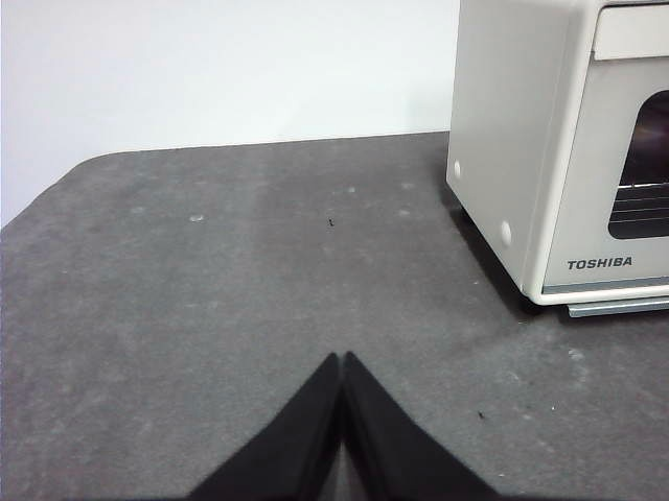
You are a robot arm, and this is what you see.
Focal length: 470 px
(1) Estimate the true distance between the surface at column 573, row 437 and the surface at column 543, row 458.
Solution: 24 mm
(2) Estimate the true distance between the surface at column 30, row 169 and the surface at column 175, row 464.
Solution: 638 mm
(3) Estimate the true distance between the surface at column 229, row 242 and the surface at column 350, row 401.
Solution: 380 mm
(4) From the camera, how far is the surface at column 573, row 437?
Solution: 253 mm
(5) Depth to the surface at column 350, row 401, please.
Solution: 96 mm
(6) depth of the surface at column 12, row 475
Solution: 248 mm
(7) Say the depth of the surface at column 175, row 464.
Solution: 249 mm
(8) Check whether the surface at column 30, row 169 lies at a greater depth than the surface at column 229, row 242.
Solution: Yes
